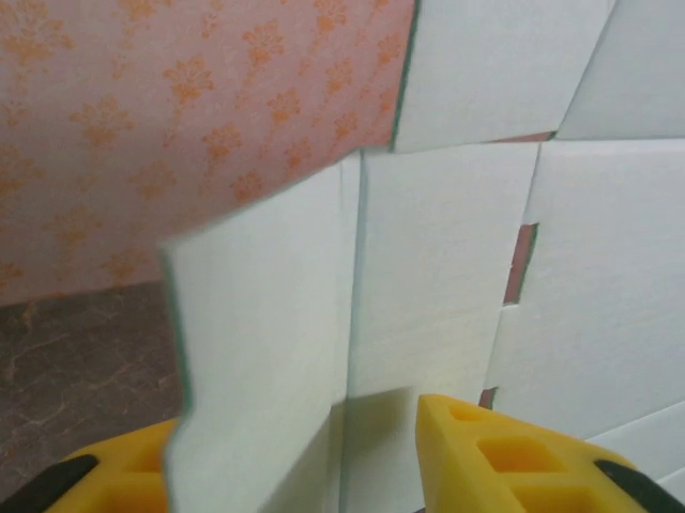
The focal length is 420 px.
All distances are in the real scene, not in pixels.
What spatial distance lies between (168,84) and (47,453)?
358mm

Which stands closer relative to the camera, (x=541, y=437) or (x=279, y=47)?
(x=541, y=437)

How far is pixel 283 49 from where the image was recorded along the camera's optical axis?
0.49 m

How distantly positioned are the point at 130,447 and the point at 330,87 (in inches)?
22.89

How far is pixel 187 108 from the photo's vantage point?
45.3 centimetres

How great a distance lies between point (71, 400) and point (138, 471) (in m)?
0.42

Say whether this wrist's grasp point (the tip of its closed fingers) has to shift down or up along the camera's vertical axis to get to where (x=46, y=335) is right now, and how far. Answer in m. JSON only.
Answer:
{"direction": "down", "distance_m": 0.048}

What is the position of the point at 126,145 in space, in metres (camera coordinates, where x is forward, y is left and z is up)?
(0.432, 0.218, 0.116)

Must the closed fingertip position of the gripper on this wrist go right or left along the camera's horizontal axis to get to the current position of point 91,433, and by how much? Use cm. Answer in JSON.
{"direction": "left", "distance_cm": 23.1}

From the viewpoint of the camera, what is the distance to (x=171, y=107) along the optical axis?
0.44 m

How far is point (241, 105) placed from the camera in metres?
0.50

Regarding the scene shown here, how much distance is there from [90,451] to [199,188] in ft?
1.67

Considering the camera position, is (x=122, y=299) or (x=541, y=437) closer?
(x=541, y=437)

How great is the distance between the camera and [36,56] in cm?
33.0

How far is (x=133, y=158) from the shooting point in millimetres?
448

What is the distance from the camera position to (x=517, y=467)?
0.236 ft

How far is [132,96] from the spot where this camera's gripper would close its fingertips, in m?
0.41

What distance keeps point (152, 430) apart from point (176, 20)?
413 mm

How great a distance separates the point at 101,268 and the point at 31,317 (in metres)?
0.09

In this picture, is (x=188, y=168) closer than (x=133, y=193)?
No

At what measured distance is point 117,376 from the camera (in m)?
0.45

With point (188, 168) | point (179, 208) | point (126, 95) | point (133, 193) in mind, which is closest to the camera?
point (126, 95)

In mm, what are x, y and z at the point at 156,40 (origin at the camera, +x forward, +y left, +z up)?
(383, 166, 200)

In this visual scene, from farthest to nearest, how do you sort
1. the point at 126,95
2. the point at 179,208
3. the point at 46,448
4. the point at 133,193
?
the point at 179,208
the point at 133,193
the point at 126,95
the point at 46,448

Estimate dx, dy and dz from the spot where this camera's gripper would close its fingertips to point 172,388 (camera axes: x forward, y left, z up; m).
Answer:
(0.378, 0.186, -0.113)

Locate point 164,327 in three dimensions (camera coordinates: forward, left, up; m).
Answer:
(0.534, 0.220, -0.089)

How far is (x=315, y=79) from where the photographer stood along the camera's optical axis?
554 millimetres
